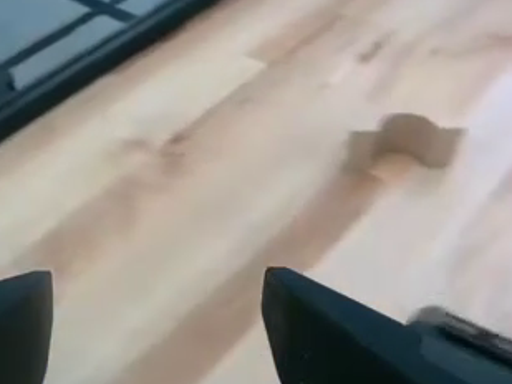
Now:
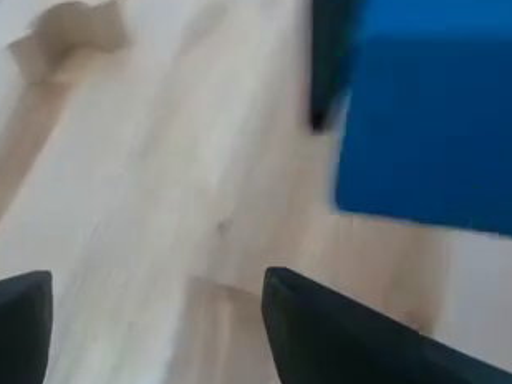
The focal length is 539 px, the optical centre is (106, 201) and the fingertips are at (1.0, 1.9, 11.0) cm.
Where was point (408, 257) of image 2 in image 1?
out of view
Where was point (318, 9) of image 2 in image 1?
out of view
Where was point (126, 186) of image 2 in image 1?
[434, 288]
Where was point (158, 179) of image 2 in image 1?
[465, 293]
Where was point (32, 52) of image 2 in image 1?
[366, 144]
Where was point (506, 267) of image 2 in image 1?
out of view
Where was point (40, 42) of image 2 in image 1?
[378, 139]
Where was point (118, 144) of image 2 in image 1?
[428, 250]
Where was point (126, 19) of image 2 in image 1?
[459, 146]
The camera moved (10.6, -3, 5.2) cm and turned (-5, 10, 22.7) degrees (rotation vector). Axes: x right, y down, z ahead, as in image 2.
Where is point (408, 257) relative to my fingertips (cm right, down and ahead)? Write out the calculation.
In image 1: out of view, so can't triangulate
Estimated depth ≈ 18.9 cm
Right of the camera = (x - centre x) * depth / focal length = (408 - 106) * 18.9 / 539 = 10.6 cm
Down from the camera = (y - centre y) * depth / focal length = (257 - 201) * 18.9 / 539 = 2.0 cm
Offset = (right, down, depth) - fingertips = (10.6, 2.0, 18.9) - (1.0, 1.9, 11.0) = (9.6, 0.1, 7.9) cm
Would the fingertips close on that exact spot? no
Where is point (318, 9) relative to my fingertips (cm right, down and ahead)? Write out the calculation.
In image 1: out of view, so can't triangulate
Estimated depth ≈ 9.5 cm
Right of the camera = (x - centre x) * depth / focal length = (318 - 106) * 9.5 / 539 = 3.7 cm
Down from the camera = (y - centre y) * depth / focal length = (9 - 201) * 9.5 / 539 = -3.4 cm
Offset = (right, down, depth) - fingertips = (3.7, -3.4, 9.5) - (1.0, 1.9, 11.0) = (2.7, -5.3, -1.5) cm
Would the fingertips close on that exact spot? no
